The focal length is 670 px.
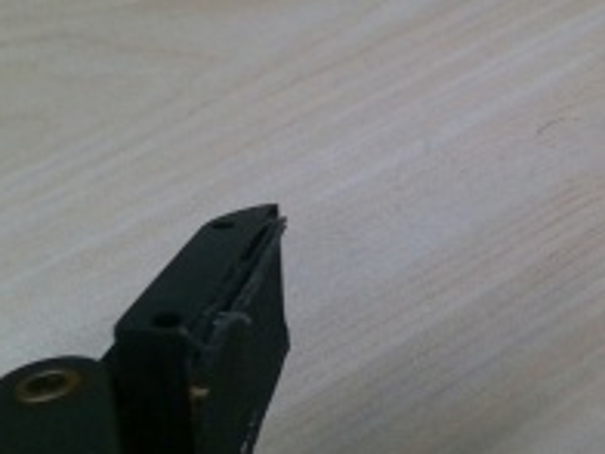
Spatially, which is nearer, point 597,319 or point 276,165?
point 597,319

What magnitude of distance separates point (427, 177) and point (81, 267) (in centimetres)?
7.4

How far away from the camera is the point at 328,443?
124 millimetres

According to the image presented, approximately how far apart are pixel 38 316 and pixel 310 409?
0.055 meters

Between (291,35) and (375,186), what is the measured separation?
48 mm

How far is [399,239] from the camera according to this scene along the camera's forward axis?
0.143 metres

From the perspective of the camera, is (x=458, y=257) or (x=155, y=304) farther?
(x=458, y=257)

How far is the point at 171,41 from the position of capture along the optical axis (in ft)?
0.558

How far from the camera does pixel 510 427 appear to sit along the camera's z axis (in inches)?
4.84

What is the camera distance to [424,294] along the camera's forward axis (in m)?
0.137

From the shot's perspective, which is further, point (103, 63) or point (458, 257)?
point (103, 63)

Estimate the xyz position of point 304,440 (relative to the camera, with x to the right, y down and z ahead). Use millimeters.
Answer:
(1, 39, 124)

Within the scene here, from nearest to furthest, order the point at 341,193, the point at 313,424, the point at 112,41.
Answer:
the point at 313,424
the point at 341,193
the point at 112,41

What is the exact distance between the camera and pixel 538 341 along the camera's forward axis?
5.15 inches

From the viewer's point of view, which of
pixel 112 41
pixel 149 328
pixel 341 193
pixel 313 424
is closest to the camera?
pixel 149 328

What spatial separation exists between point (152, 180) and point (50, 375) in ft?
0.256

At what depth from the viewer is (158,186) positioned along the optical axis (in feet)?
0.494

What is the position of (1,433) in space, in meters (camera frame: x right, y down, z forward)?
(-0.028, 0.020, 0.070)

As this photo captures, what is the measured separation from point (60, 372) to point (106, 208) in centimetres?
7.4

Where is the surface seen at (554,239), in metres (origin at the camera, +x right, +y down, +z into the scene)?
(0.056, 0.003, 0.142)

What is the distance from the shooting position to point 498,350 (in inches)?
5.13

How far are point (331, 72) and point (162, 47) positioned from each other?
0.041 m

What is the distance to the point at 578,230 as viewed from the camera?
0.142 m
